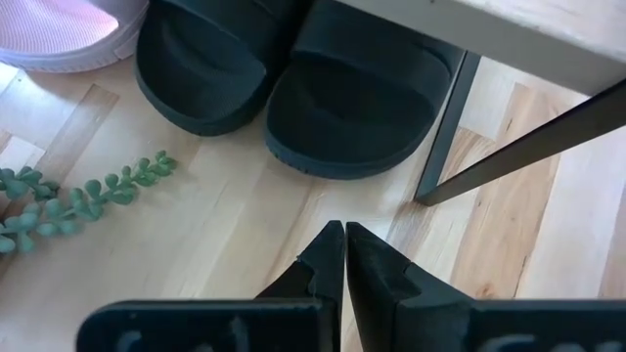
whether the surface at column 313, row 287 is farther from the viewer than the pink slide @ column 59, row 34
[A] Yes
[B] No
B
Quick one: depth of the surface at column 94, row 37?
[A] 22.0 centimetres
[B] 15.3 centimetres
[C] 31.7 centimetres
A
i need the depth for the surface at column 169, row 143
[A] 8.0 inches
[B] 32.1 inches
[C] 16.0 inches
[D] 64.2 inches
A
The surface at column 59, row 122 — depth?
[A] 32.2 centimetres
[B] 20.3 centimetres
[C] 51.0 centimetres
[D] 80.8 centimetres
B
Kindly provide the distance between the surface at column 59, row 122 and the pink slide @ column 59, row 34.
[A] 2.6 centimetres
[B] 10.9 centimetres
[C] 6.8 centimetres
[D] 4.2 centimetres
C
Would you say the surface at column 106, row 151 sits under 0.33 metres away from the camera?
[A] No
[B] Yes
B
